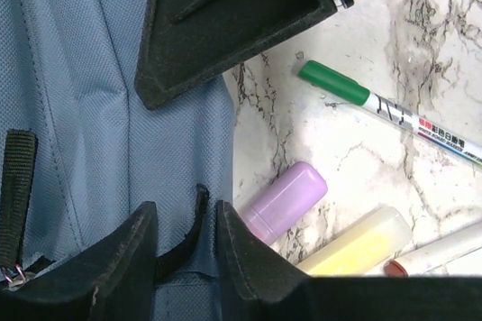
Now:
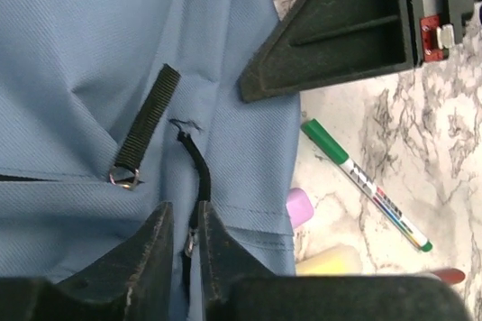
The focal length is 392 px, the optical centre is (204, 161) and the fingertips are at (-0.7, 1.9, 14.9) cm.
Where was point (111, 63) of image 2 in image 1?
out of view
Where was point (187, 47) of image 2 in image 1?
[74, 63]
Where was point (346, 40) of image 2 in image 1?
out of view
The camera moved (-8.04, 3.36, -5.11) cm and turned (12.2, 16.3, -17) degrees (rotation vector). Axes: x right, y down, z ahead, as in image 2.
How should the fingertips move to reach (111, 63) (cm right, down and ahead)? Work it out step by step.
Same point in image 1: out of view, so can't triangulate
Estimated depth ≈ 15.5 cm
Right of the camera = (x - centre x) * depth / focal length = (111 - 204) * 15.5 / 392 = -3.7 cm
Down from the camera = (y - centre y) * depth / focal length = (63 - 161) * 15.5 / 392 = -3.9 cm
Offset = (right, down, depth) - fingertips = (-3.7, -3.9, 15.5) - (-0.7, 1.9, 14.9) = (-3.0, -5.8, 0.6) cm
Between the fingers? no
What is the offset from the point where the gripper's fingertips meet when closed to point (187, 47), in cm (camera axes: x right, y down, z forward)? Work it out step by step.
Same point in image 1: (74, 63)
Lens distortion: small
With the camera's turn undone = (74, 63) rotated by (-12.2, -16.3, 17) degrees = (-29, 87)
Disparity in x = -29 - 187 = -216 px
Pixels from centre = -29 - 204 = -233 px
Depth = (focal length * move right - pixels from centre * move ahead) / disparity = (392 * (-8.04) - (-233) * (-5.11)) / (-216) = (-3151.68 - 1190.63) / (-216) = -4342.31 / (-216) = 20.1 cm
Right of the camera = (x - centre x) * depth / focal length = (187 - 204) * 20.1 / 392 = -0.9 cm
Down from the camera = (y - centre y) * depth / focal length = (47 - 161) * 20.1 / 392 = -5.8 cm
Offset = (right, down, depth) - fingertips = (-0.9, -5.8, 20.1) - (-0.7, 1.9, 14.9) = (-0.2, -7.7, 5.2) cm
Between the fingers? no
